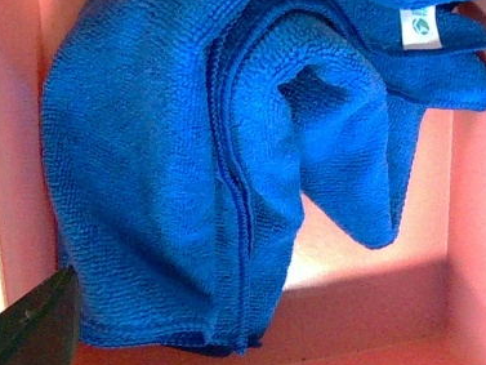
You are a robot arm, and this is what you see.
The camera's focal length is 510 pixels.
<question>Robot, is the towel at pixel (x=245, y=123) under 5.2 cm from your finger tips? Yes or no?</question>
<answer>No</answer>
